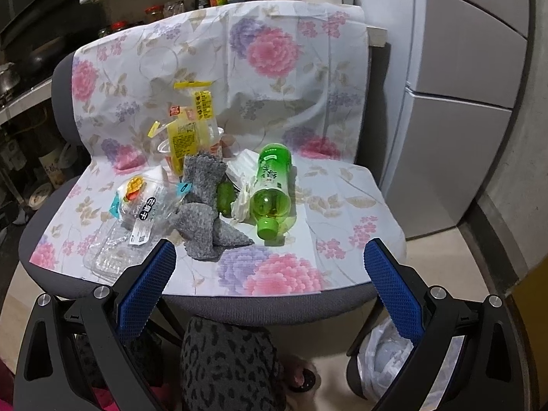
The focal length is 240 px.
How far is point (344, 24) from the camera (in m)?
0.40
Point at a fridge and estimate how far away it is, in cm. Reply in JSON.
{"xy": [425, 96], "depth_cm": 47.4}
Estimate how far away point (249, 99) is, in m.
0.51
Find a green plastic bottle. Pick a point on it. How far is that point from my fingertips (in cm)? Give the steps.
Where the fingertips would meet: pixel (270, 241), depth ≈ 12.9 cm
Green plastic bottle: pixel (271, 204), depth ≈ 34.7 cm
Ahead = object depth - fingertip depth = 34.7 - 12.9 = 21.8 cm
Right of the fingertips ≈ 0.3 cm
Down from the fingertips ≈ 0.6 cm
Straight-line distance = √(ahead² + right² + down²) = √(21.8² + 0.3² + 0.6²) = 21.8 cm
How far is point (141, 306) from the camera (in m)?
0.07
